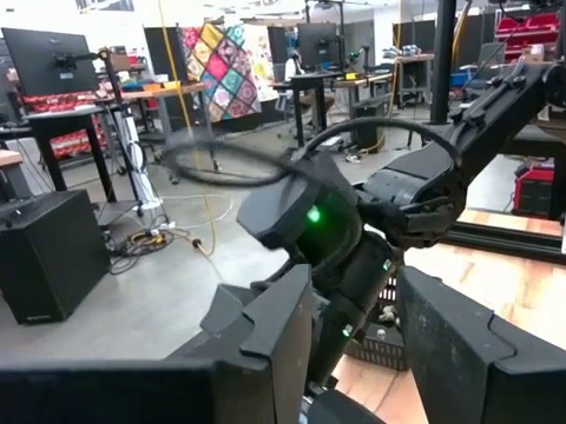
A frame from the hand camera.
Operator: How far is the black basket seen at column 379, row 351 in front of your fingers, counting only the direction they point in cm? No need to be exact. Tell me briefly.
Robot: Around 27cm to go.
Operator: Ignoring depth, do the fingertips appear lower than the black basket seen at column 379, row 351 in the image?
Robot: No.
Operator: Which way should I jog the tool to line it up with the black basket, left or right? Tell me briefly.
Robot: Right, that's it.
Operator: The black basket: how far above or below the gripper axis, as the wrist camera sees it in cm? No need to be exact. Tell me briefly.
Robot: About 25cm down.
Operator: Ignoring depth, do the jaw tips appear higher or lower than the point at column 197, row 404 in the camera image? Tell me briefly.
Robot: The jaw tips are higher in the camera image.
